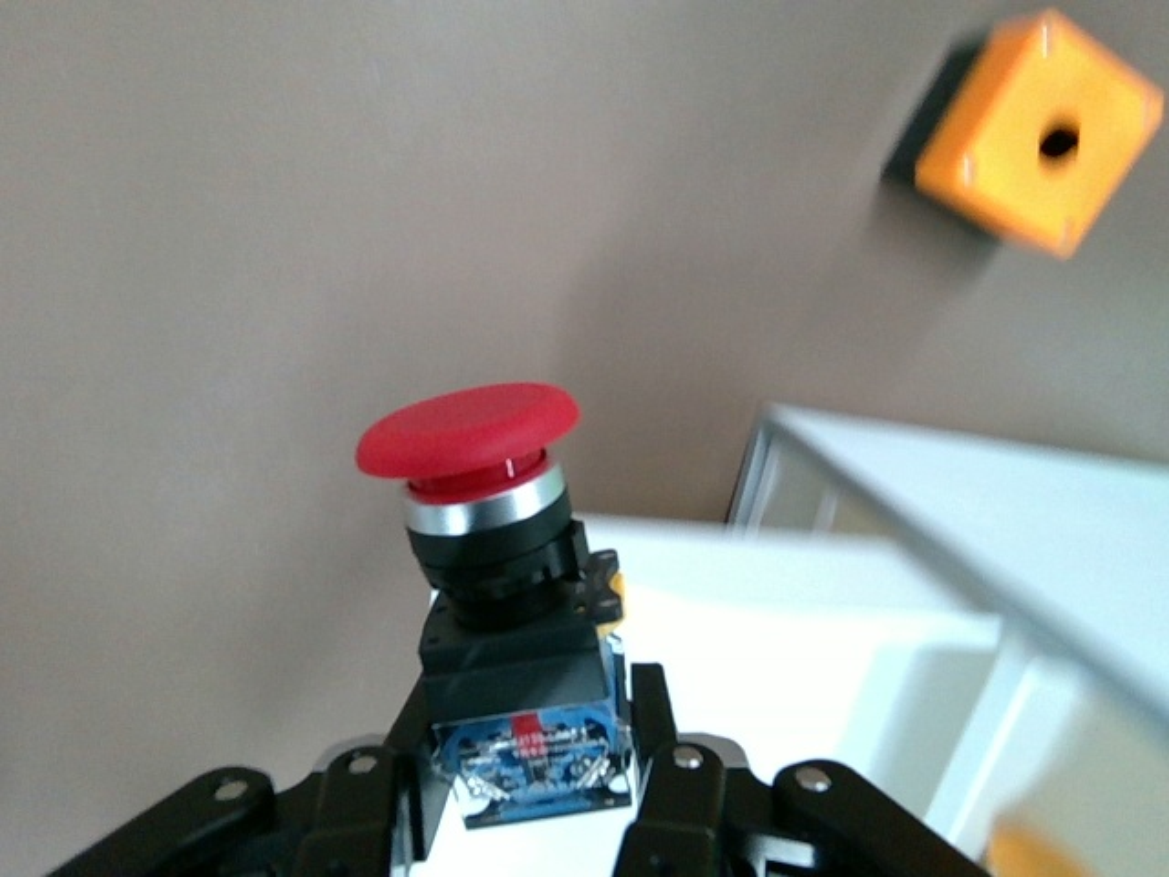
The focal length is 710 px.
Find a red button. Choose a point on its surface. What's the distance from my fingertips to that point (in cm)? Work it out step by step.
Where the fingertips would meet: at (542, 698), depth ≈ 16.4 cm
Red button: at (470, 441), depth ≈ 11.6 cm
Ahead = object depth − fingertip depth = 11.6 − 16.4 = -4.8 cm
Right of the fingertips ≈ -0.9 cm
Down from the fingertips ≈ -6.0 cm
Distance = √(ahead² + right² + down²) = √((-4.8)² + (-0.9)² + (-6.0)²) = 7.7 cm
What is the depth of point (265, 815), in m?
0.107
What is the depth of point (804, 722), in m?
0.344
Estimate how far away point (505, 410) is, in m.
0.124
